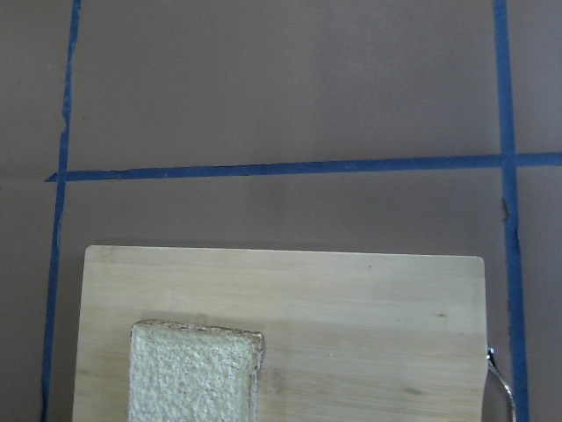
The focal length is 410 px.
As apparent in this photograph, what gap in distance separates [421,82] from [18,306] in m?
0.43

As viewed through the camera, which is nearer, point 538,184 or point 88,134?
point 538,184

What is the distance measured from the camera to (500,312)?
304 mm

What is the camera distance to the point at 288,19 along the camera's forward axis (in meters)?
0.37

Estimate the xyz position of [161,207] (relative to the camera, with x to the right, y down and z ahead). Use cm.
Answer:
(-11.2, -0.2, 37.6)

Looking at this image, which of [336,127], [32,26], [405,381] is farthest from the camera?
[32,26]

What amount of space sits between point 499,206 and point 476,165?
0.04 metres

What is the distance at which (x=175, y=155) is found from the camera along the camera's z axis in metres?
0.38

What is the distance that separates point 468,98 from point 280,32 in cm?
17.4

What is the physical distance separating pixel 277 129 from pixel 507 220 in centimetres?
20.0

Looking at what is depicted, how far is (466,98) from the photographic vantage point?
1.078 feet

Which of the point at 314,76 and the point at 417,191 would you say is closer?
the point at 417,191

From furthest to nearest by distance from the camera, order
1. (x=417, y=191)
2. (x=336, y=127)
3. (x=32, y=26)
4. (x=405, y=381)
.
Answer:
(x=32, y=26) → (x=336, y=127) → (x=417, y=191) → (x=405, y=381)

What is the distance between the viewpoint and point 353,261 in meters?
0.32

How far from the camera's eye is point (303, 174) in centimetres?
35.1

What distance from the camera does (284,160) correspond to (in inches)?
14.01

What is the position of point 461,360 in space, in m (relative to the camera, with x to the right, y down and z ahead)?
(0.131, 0.110, 0.296)

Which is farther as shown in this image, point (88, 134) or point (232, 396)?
point (88, 134)

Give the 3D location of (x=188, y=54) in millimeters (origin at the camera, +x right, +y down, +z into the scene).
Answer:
(-90, -149, 390)

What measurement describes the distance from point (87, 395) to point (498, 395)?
334mm

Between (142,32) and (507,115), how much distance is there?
1.126 ft

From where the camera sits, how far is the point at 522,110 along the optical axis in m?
0.32

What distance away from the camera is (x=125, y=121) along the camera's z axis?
396 millimetres
